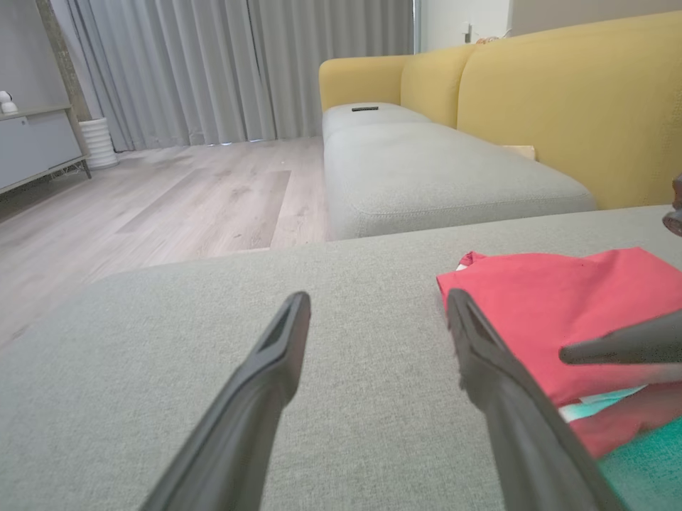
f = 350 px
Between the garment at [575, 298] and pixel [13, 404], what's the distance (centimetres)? The distance is about 45.3 cm.
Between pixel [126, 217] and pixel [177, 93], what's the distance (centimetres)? The distance is about 224.0 cm.
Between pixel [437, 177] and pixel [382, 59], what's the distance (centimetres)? The distance is about 233.1 cm.
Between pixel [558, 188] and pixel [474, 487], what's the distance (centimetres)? The distance is about 70.9 cm.
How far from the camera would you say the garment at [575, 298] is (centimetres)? Close to 25.7 cm.
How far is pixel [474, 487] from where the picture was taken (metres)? Pixel [474, 487] sits about 0.178 m away.
